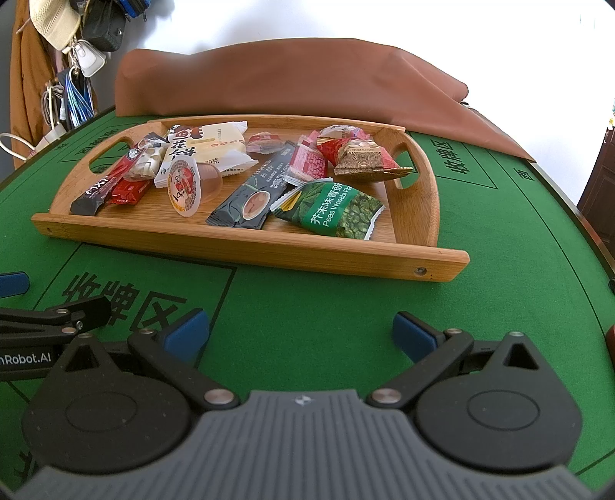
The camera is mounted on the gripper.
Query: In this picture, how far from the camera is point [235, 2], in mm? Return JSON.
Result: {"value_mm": 682}
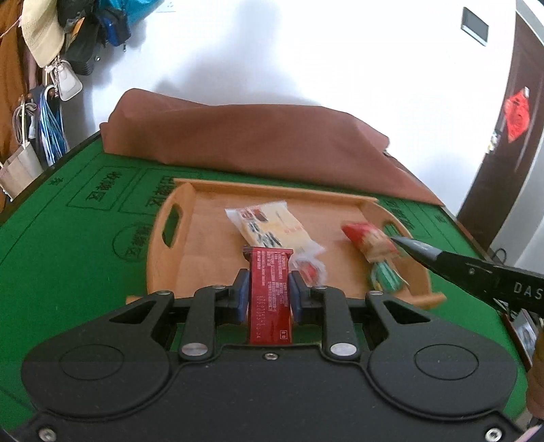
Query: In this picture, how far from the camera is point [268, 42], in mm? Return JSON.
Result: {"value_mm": 789}
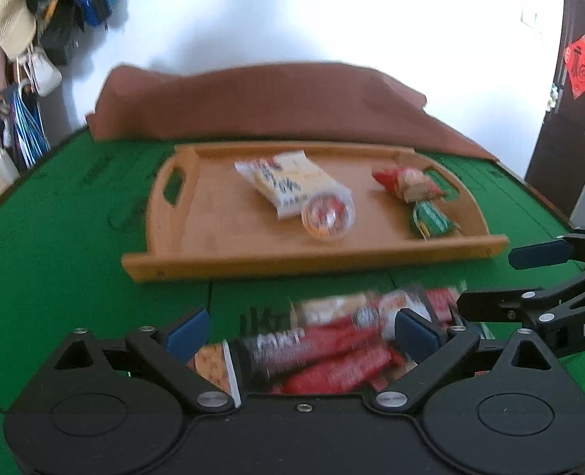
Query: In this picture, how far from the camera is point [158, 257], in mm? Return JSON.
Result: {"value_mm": 227}
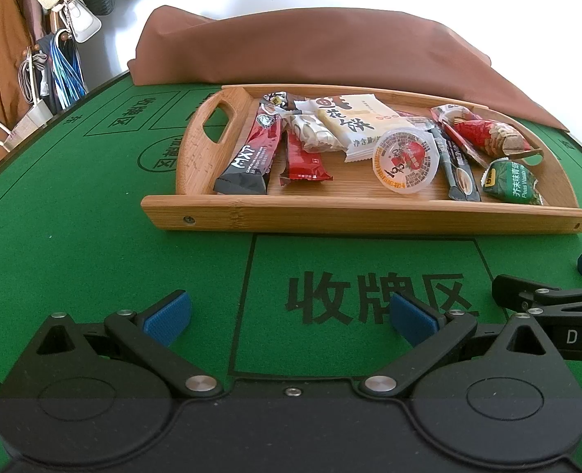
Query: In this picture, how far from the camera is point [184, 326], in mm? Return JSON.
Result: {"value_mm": 140}
